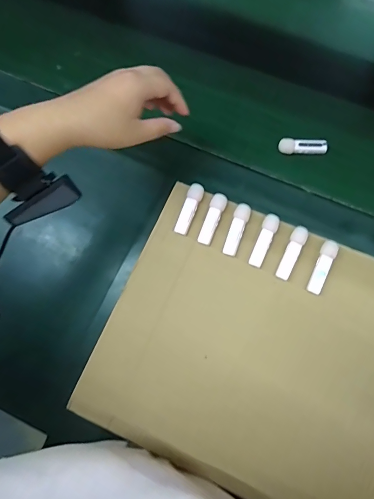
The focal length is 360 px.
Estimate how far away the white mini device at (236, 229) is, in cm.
44.3
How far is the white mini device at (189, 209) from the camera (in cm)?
45.2
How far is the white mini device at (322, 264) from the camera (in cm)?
42.9
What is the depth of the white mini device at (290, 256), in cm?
43.3
